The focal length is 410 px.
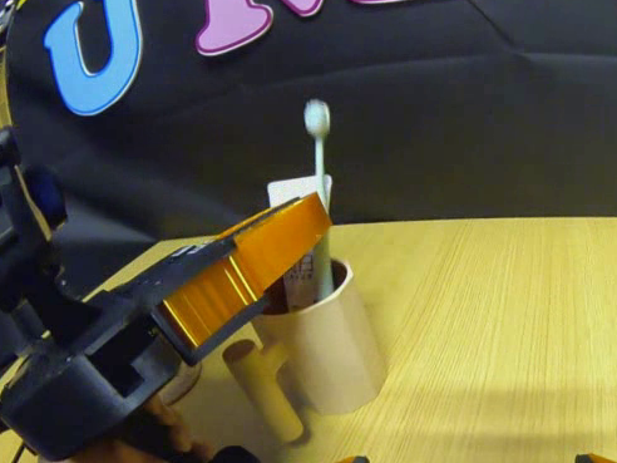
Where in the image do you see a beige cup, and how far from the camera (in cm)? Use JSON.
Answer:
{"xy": [332, 331], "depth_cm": 25.1}

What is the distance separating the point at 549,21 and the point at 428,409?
1.385 feet

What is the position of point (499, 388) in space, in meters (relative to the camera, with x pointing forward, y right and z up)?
(0.237, 0.128, -0.125)

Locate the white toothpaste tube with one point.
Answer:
(299,191)

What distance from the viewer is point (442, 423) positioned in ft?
0.750

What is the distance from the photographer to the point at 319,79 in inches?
18.26

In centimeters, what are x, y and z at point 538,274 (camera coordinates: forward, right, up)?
(35.2, 22.8, -4.6)

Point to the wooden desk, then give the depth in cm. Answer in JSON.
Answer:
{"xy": [602, 363], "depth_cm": 21.5}

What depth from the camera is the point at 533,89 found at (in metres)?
0.359

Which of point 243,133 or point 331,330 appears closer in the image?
point 331,330

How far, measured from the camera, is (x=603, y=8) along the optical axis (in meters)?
0.267

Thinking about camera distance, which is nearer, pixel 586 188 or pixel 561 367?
pixel 561 367

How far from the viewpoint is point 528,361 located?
0.819 ft

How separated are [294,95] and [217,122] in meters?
0.138

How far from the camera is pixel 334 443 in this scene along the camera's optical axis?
247 millimetres

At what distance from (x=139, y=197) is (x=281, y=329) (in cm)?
63.1

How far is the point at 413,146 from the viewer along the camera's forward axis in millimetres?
473

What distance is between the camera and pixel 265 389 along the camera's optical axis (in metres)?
0.227

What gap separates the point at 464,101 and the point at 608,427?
38.8 centimetres

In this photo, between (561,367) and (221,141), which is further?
(221,141)
